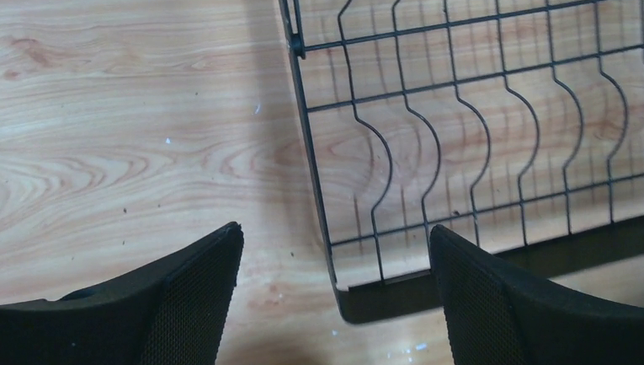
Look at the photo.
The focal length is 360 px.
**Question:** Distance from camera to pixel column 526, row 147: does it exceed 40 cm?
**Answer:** No

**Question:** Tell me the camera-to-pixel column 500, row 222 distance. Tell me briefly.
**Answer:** Looking through the camera, pixel column 500, row 222 is about 27.5 cm away.

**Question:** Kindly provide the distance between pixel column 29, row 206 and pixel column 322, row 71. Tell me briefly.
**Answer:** The 3D distance between pixel column 29, row 206 and pixel column 322, row 71 comes to 21.7 cm.

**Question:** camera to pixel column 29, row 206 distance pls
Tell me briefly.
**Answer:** Seen from the camera, pixel column 29, row 206 lies at a depth of 24.8 cm.

